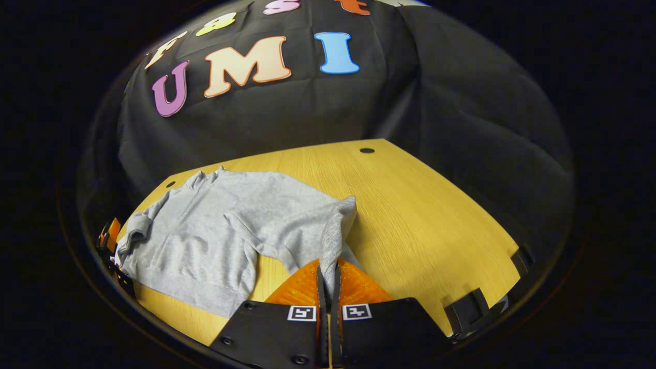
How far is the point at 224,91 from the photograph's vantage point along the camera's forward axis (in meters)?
0.498

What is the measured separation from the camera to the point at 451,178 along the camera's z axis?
2.161ft

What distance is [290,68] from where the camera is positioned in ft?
1.698

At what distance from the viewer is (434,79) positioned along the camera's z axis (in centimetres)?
53.4

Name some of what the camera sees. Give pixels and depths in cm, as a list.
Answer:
- bench [420, 215]: 27.9 cm

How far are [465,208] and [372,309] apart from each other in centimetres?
35.5

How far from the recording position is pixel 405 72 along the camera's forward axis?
59.1 cm

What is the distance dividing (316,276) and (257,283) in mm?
145

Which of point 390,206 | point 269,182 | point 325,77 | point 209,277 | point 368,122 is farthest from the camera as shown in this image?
point 368,122

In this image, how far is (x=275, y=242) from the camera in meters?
0.235

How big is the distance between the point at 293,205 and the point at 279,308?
10.75 inches

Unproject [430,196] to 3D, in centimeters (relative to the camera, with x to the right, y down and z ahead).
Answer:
(23.2, 3.0, 32.4)

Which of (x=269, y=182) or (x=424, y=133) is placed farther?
(x=424, y=133)

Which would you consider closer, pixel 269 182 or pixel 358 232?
pixel 358 232

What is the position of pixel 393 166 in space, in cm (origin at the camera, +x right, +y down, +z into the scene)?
(19.8, -6.3, 47.6)

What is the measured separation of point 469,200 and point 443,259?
21.4cm

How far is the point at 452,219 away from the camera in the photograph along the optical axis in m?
0.252

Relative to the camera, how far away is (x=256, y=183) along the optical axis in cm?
42.1
